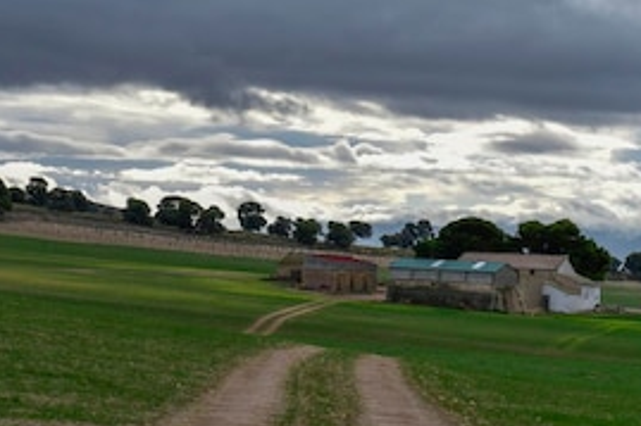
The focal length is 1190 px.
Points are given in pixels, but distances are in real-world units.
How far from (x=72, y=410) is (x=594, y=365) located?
5072 cm

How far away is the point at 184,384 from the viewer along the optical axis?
148 ft

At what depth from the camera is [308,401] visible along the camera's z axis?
4175cm

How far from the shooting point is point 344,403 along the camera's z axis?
1651 inches

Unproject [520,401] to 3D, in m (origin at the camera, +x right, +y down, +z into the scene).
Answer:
(8.05, 7.56, 48.01)

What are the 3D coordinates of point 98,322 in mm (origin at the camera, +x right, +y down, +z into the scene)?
(-13352, 6595, 72388)

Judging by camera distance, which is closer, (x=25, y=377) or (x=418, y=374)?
(x=25, y=377)

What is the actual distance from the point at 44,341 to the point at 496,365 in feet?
88.9

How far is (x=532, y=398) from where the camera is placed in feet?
163

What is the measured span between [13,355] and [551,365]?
37456mm

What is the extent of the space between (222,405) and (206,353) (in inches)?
814

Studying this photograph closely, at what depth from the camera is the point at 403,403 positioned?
4357cm

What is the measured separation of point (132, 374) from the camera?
45.8 metres

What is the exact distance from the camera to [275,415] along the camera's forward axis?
37.5 m

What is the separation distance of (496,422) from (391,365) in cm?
2326

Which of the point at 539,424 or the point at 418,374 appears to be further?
the point at 418,374

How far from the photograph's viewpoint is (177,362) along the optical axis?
174 feet

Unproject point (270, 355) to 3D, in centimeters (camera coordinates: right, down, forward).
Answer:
(-262, 752, 6310)

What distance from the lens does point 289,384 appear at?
47852 millimetres

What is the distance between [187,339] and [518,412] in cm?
2863
